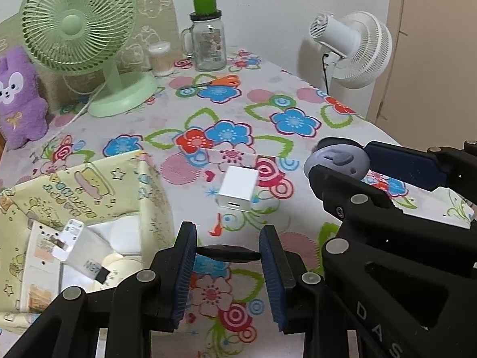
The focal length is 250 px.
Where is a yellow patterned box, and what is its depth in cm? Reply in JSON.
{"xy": [107, 188], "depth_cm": 23.7}
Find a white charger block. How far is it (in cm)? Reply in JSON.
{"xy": [235, 194], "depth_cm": 27.4}
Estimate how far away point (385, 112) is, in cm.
116.7
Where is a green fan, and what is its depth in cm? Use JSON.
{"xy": [78, 11], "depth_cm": 27.4}
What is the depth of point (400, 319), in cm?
3.6
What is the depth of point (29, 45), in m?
0.29
